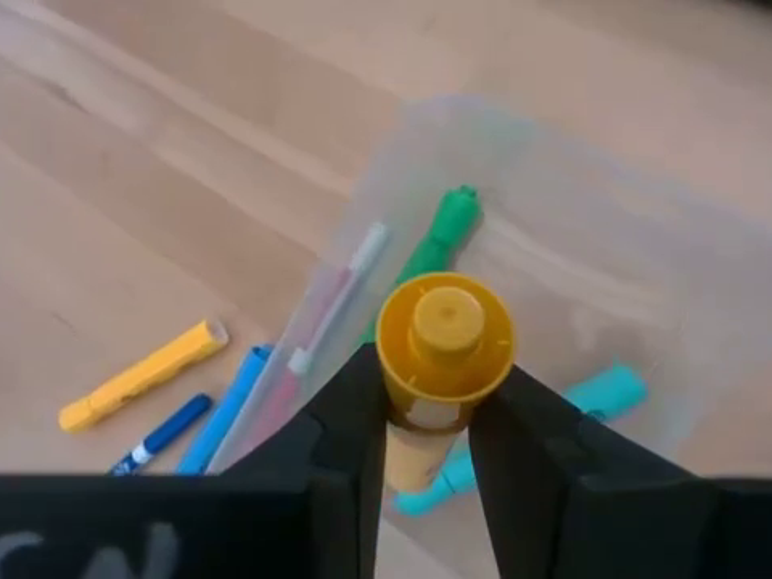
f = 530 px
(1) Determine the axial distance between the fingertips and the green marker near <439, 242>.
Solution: 144 millimeters or so.
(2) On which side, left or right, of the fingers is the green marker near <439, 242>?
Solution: The green marker near <439, 242>? right.
